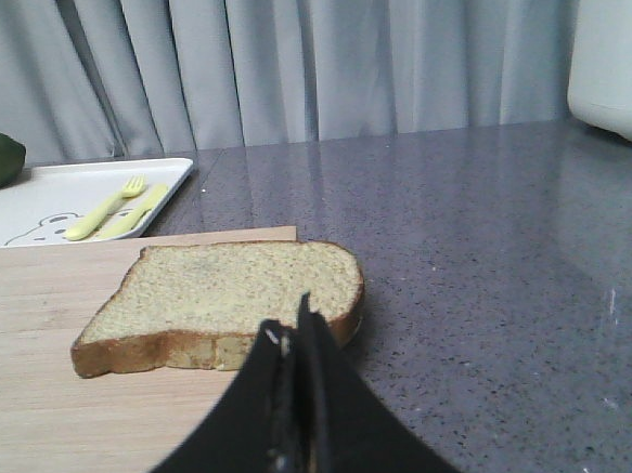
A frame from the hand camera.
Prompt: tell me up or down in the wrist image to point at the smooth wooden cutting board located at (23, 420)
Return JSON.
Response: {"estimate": "down"}

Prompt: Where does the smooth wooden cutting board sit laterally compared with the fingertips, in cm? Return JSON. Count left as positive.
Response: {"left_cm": 11.8}

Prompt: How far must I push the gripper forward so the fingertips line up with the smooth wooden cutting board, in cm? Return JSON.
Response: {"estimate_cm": 9.1}

